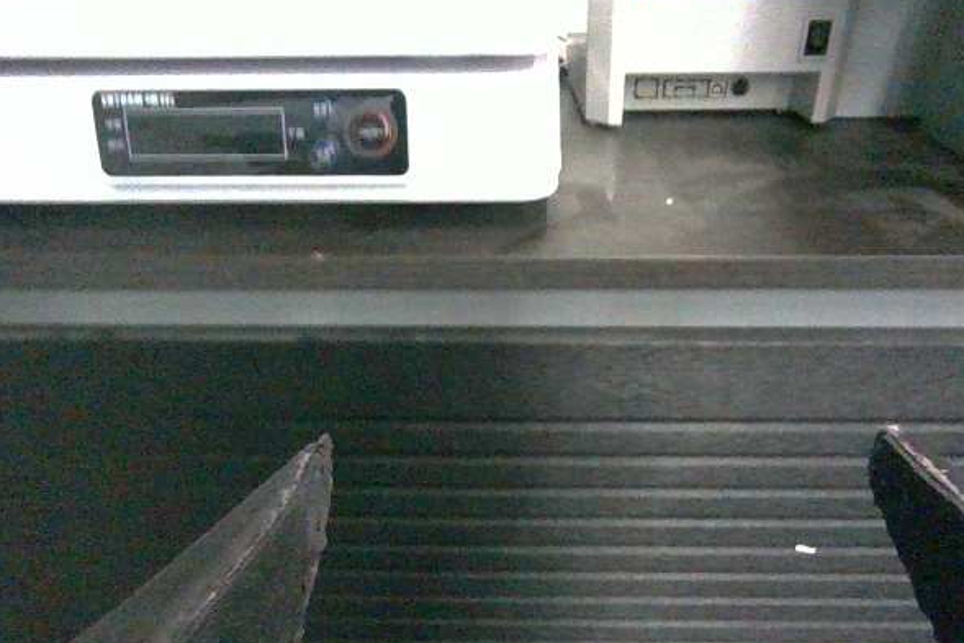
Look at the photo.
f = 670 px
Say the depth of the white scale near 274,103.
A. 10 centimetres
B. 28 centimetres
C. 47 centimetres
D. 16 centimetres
B
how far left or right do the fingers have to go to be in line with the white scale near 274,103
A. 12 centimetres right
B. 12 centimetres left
B
